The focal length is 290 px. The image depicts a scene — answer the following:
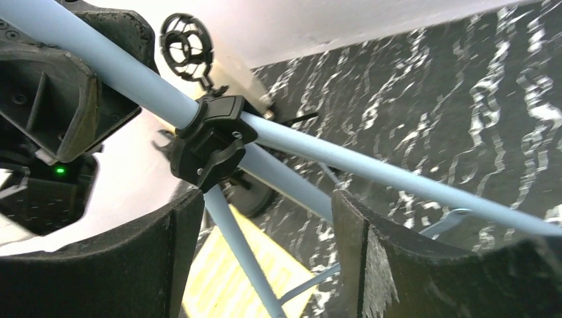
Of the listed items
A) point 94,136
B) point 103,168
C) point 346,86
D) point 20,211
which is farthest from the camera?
point 103,168

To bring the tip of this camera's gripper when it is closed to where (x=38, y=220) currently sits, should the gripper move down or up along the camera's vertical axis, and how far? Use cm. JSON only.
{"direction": "down", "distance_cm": 3.8}

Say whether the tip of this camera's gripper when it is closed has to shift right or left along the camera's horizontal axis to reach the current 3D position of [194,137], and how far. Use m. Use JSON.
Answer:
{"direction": "left", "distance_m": 0.040}

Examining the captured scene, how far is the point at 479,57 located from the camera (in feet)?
1.27

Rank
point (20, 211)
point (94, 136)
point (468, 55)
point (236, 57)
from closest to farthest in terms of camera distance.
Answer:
point (94, 136), point (20, 211), point (468, 55), point (236, 57)

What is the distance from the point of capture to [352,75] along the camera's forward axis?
554mm

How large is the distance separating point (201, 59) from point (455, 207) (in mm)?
388

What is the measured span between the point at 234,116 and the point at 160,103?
0.04 m

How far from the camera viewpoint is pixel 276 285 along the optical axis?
1.438 feet

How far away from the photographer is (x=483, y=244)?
28.7 centimetres

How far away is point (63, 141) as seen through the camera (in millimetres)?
152

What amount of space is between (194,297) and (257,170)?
0.46m

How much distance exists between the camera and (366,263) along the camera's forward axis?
3.57 inches

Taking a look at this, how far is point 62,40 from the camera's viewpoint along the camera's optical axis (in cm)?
12.3

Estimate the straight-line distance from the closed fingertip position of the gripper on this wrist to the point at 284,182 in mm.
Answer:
64

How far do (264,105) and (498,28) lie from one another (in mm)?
423

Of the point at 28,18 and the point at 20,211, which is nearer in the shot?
the point at 28,18

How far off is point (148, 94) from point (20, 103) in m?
0.08

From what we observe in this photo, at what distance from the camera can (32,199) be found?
25.6cm

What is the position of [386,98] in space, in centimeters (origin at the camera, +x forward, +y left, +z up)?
(46.7, -17.1, 10.4)

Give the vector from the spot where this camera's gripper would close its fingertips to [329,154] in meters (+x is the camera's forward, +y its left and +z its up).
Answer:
(0.024, -0.037, 0.022)

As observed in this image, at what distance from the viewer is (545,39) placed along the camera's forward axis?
1.122 ft

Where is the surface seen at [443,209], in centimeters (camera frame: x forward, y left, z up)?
(32.9, -18.7, -5.4)

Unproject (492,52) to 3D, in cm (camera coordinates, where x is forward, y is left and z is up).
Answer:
(37.8, -28.1, 14.6)

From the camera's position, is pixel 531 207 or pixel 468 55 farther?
pixel 468 55

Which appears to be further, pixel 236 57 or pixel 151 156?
pixel 151 156

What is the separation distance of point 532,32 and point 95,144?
1.606 ft
